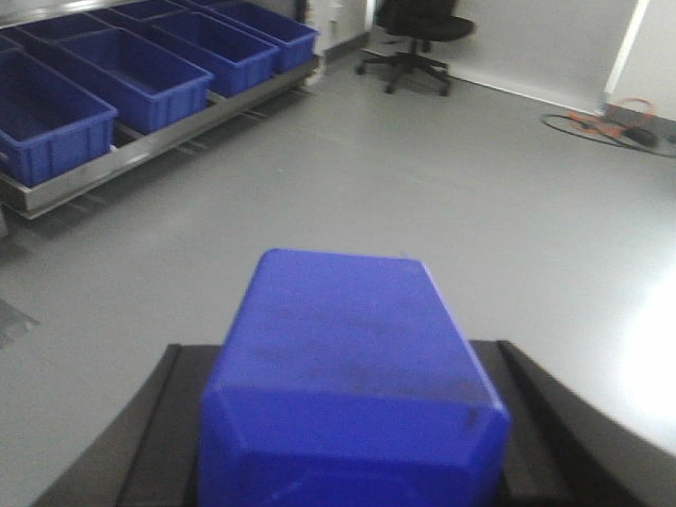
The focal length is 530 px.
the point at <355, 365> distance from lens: 8 cm
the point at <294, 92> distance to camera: 303 cm
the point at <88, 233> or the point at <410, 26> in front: the point at <88, 233>
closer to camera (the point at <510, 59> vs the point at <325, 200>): the point at <325, 200>
